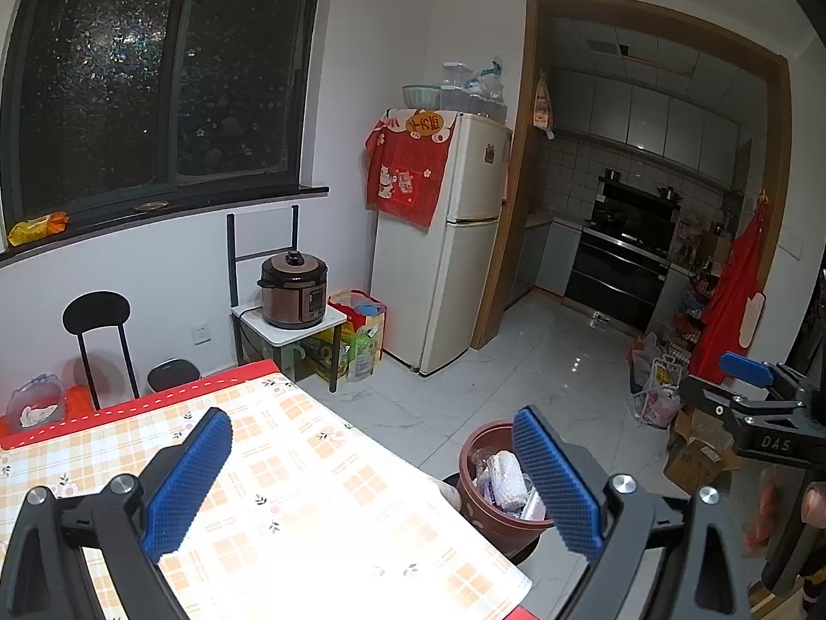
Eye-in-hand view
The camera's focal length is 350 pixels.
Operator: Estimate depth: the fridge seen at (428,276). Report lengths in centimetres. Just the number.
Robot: 170.9
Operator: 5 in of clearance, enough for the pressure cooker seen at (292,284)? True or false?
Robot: False.
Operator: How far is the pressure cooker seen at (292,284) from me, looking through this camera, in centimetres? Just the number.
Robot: 131.3
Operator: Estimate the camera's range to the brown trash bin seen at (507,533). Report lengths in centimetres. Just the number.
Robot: 48.2
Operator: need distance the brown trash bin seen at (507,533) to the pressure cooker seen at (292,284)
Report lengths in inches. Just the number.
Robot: 43.4
